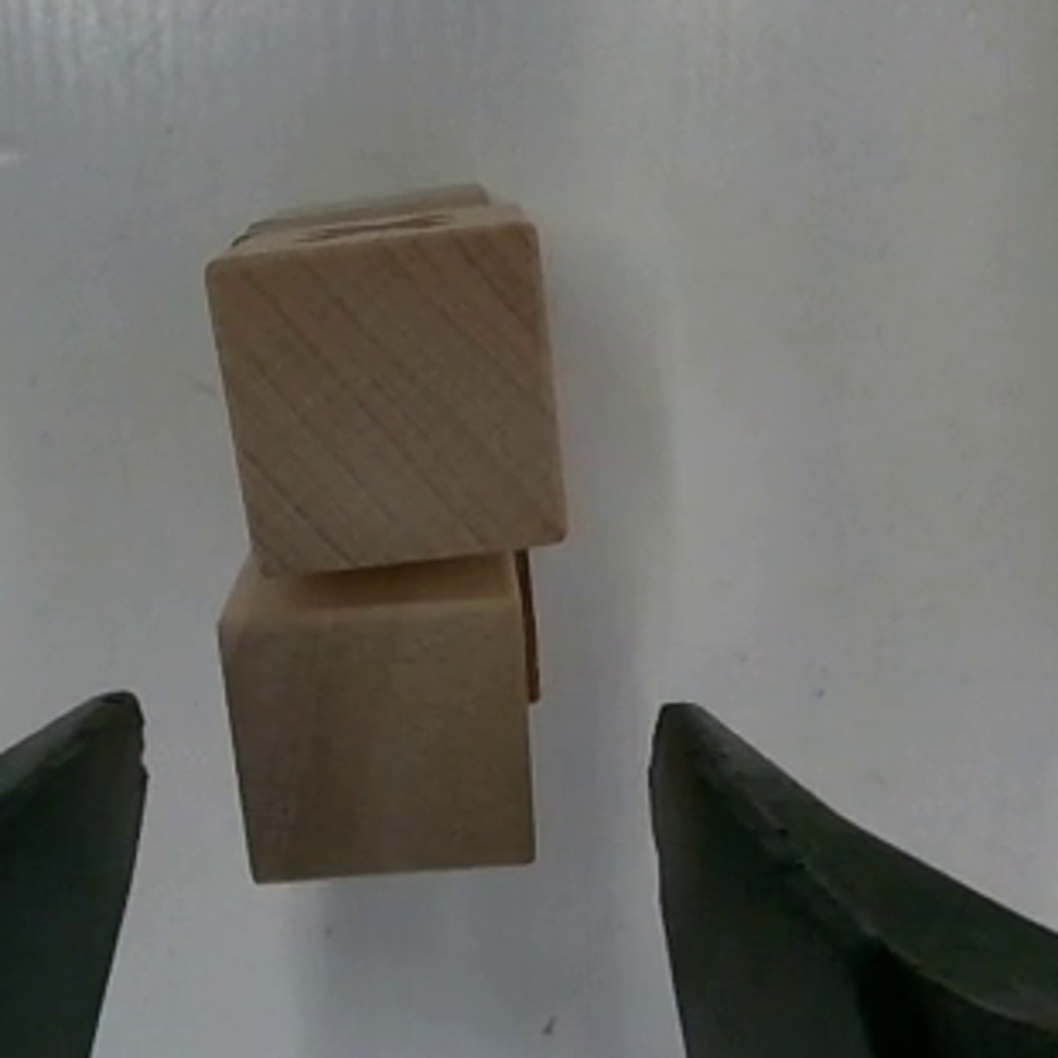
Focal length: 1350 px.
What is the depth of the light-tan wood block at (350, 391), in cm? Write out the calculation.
Physical size: about 3.0 cm
Endpoints: (228, 406), (550, 369)
Apparent size = sqrt((550 - 228)^2 + (406 - 369)^2) = 324 px
Depth = focal length * physical size / apparent size = 1350 * 3.0 / 324 = 12.5 cm
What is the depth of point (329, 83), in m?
0.184
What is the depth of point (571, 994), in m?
0.229
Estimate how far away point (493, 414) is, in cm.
12.3
